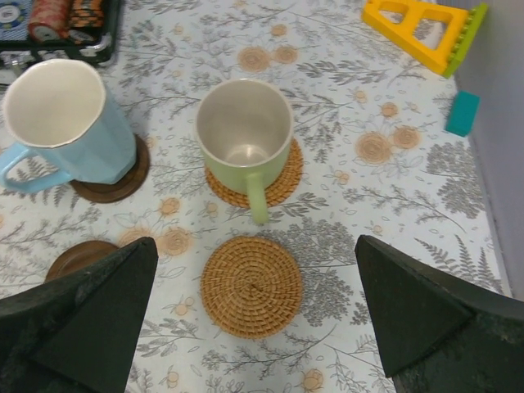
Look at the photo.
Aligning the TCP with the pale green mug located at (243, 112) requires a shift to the left.
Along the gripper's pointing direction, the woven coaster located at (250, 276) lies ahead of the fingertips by 8.5 centimeters.
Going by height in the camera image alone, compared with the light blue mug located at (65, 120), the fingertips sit lower.
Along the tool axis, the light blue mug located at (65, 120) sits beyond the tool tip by 17.1 centimeters.
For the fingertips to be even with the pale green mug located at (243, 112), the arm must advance 18.9 centimeters.
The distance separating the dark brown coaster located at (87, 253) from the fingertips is 27.0 centimeters.
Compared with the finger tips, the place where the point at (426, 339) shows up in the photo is lower.
